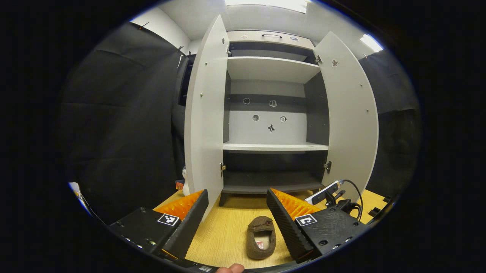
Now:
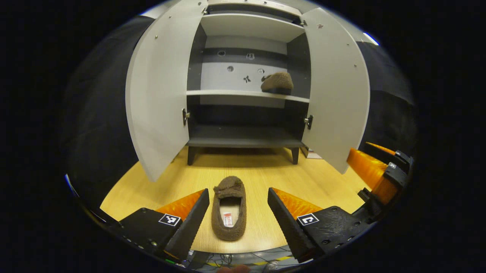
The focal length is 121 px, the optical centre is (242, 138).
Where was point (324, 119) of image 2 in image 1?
[340, 164]
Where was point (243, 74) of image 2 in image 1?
[267, 123]
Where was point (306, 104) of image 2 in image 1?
[326, 151]
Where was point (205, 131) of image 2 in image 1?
[236, 179]
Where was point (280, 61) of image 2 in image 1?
[300, 106]
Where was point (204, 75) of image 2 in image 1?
[232, 124]
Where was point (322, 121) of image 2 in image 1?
[339, 166]
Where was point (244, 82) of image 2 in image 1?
[269, 131]
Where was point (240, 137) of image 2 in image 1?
[268, 184]
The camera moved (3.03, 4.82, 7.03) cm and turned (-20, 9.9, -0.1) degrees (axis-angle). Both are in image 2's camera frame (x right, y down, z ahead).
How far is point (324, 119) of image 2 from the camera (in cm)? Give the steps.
Same point in image 1: (340, 164)
Lens distortion: too large to triangulate
Depth ≈ 30.4 cm
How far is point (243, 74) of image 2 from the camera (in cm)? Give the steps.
Same point in image 1: (267, 123)
Lens distortion: too large to triangulate
Depth ≈ 60.3 cm
